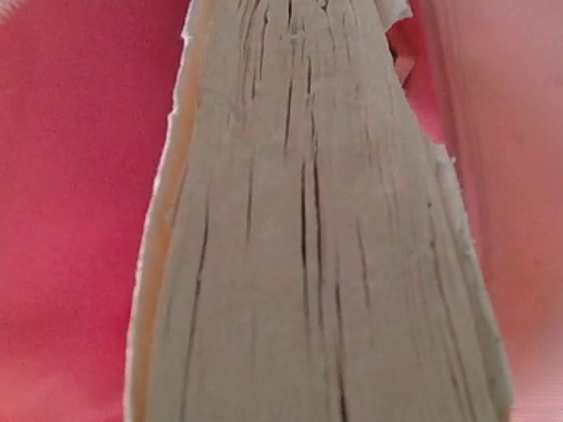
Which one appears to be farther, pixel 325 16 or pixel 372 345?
pixel 325 16

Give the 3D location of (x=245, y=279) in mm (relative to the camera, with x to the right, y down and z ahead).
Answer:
(-4, 7, 61)

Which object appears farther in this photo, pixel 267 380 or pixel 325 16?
pixel 325 16

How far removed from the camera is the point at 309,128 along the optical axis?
0.07 m

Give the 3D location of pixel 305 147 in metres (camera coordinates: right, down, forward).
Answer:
(0.003, -0.008, 0.071)

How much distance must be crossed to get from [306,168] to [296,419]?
1.16 inches

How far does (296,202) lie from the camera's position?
0.07 m

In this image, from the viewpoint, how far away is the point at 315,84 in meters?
0.07

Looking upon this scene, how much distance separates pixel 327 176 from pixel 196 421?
32 mm

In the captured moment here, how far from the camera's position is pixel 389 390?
5.7 cm

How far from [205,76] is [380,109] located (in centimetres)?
2.3

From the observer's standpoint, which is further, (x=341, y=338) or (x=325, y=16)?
(x=325, y=16)

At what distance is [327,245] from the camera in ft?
0.21

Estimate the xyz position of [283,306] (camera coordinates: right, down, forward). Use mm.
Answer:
(0, 10, 60)

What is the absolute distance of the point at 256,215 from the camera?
2.57 inches

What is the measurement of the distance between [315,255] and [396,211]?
0.01 metres

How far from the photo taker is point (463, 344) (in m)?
0.06

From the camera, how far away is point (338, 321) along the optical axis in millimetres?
60

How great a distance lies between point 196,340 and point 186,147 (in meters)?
0.02

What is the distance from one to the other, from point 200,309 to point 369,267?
1.9cm

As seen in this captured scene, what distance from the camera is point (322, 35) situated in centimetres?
8.0
